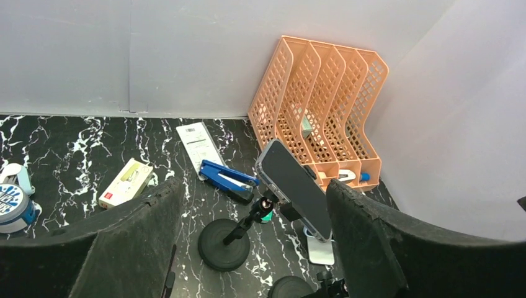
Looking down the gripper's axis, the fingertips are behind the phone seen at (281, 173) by 12 cm.
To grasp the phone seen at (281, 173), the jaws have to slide right.
